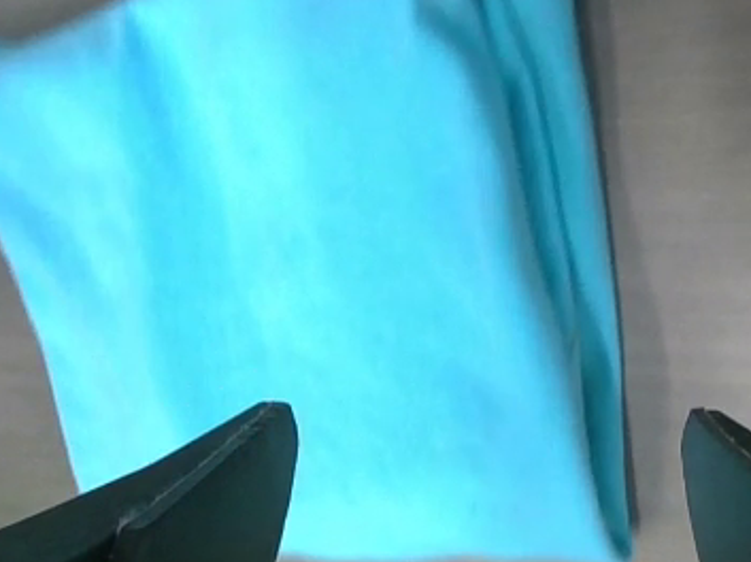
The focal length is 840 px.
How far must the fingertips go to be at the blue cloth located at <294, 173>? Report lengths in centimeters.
It measures 12.0 centimeters.
